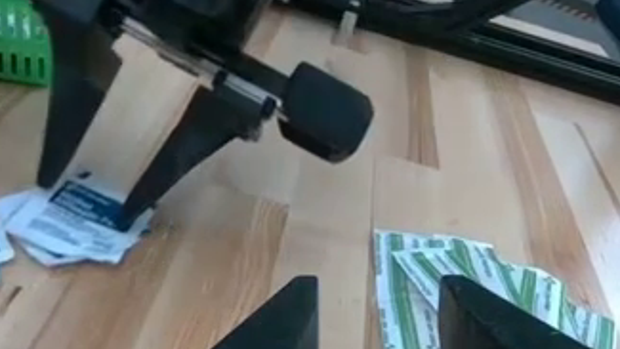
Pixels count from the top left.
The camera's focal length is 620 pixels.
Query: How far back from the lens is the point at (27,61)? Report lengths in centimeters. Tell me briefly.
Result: Maybe 34.5 cm.
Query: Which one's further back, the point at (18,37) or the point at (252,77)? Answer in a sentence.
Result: My answer is the point at (18,37).
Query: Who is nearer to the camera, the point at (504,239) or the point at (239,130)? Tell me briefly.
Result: Going with the point at (239,130).
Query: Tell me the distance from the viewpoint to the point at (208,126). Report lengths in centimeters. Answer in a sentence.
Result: Its depth is about 26.5 cm.
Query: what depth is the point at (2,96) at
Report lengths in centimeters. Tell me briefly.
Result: Somewhere near 34.1 cm.
